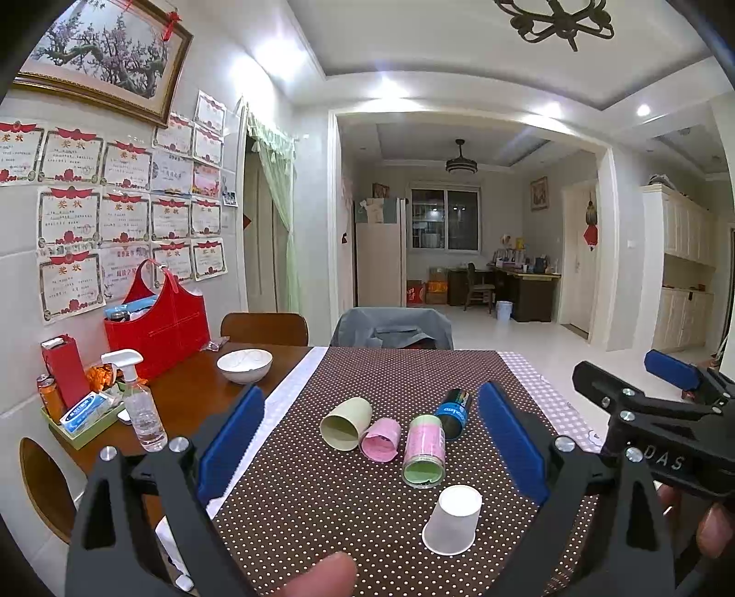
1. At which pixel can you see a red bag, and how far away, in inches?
(159, 324), 29.2 inches
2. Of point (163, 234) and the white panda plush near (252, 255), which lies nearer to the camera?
not in this picture
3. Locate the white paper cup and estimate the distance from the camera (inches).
(453, 520), 9.7 inches
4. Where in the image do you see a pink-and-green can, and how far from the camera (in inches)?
(424, 450), 15.5 inches
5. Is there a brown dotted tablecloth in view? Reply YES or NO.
YES
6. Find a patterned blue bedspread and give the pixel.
patterned blue bedspread not visible
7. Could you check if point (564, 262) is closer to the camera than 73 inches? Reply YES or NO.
NO
